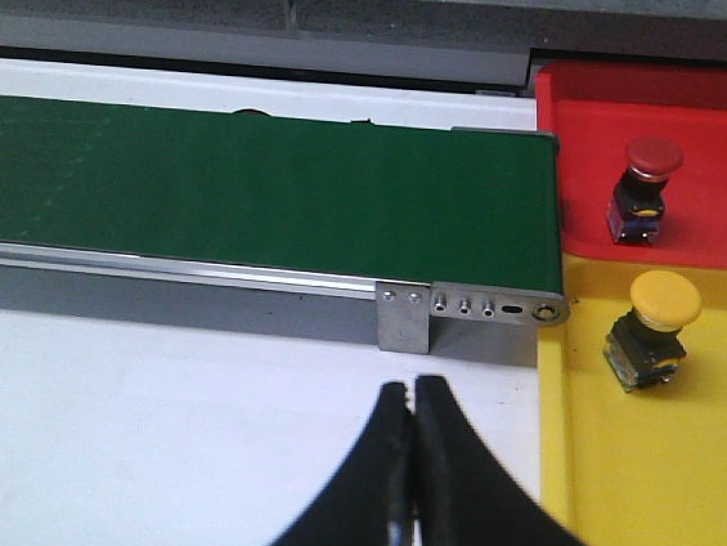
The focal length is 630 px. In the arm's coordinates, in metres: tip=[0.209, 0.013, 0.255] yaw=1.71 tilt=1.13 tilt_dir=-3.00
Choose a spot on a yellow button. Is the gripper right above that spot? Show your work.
Yellow button: at (656, 323)
Going straight down, the gripper lands: below the image
Offset right in the image ≈ 0.127 m
Offset up in the image ≈ 0.156 m
Image right, in the arm's axes = (cos(yaw), sin(yaw)) = (cos(1.71), sin(1.71)) = (-0.139, 0.990)
Image up, in the arm's axes = (-sin(yaw), cos(yaw)) = (-0.990, -0.139)
Move = offset right · image right + offset up · image up = 0.127 · (-0.139, 0.990) + 0.156 · (-0.990, -0.139) = (-0.172, 0.104) m
Target = tip + move = (0.209, 0.013) + (-0.172, 0.104) = (0.037, 0.117) m
Length of the move = √((-0.172)² + 0.104²) = 0.201 m
Lined up (within 0.02 m)? 0.201 ≥ 0.02, so no
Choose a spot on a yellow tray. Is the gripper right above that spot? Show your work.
Yellow tray: at (695, 504)
Going straight down, the gripper lands: below the image
Offset right in the image ≈ 0.145 m
Offset up in the image ≈ 0.088 m
Image right, in the arm's axes = (cos(yaw), sin(yaw)) = (cos(1.71), sin(1.71)) = (-0.139, 0.990)
Image up, in the arm's axes = (-sin(yaw), cos(yaw)) = (-0.990, -0.139)
Move = offset right · image right + offset up · image up = 0.145 · (-0.139, 0.990) + 0.088 · (-0.990, -0.139) = (-0.107, 0.131) m
Target = tip + move = (0.209, 0.013) + (-0.107, 0.131) = (0.102, 0.144) m
Length of the move = √((-0.107)² + 0.131²) = 0.169 m
Lined up (within 0.02 m)? 0.169 ≥ 0.02, so no
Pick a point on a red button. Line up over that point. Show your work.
Red button: at (646, 189)
Going straight down, the gripper lands: below the image
Offset right in the image ≈ 0.158 m
Offset up in the image ≈ 0.283 m
Image right, in the arm's axes = (cos(yaw), sin(yaw)) = (cos(1.71), sin(1.71)) = (-0.139, 0.990)
Image up, in the arm's axes = (-sin(yaw), cos(yaw)) = (-0.990, -0.139)
Move = offset right · image right + offset up · image up = 0.158 · (-0.139, 0.990) + 0.283 · (-0.990, -0.139) = (-0.302, 0.117) m
Target = tip + move = (0.209, 0.013) + (-0.302, 0.117) = (-0.093, 0.130) m
Length of the move = √((-0.302)² + 0.117²) = 0.324 m
Lined up before moving (within 0.02 m)? 0.324 ≥ 0.02, so no
